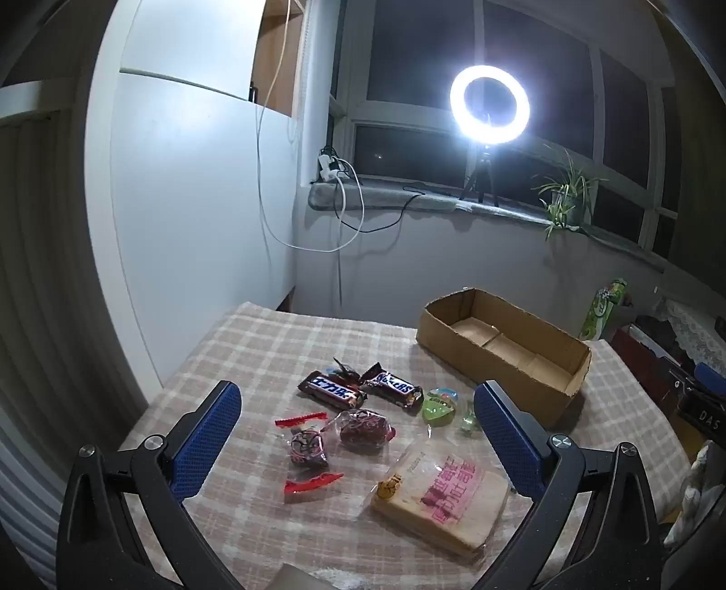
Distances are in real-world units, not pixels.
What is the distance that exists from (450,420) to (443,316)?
0.674 feet

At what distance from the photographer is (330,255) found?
2.780 ft

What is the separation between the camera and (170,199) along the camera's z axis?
0.281 metres

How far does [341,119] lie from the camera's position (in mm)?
1246

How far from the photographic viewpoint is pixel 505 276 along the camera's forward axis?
2.638ft

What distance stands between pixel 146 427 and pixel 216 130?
0.425 metres

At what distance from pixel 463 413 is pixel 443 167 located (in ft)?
4.671

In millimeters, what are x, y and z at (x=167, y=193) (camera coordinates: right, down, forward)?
(-240, -137, 273)

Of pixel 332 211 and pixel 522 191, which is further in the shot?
pixel 522 191

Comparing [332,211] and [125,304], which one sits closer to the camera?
[125,304]

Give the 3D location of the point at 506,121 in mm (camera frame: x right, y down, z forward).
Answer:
(465, -568, 653)

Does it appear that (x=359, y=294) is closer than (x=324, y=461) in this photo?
No

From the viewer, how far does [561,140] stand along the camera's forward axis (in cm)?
113.9

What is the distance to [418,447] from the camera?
0.717 feet

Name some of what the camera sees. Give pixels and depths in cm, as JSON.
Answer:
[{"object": "bagged bread slice", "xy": [440, 504], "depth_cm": 17.3}, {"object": "green jelly cup", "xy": [438, 406], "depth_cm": 30.0}]

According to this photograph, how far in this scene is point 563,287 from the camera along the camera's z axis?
791mm

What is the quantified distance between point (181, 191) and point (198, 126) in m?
0.100

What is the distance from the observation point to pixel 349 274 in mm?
867
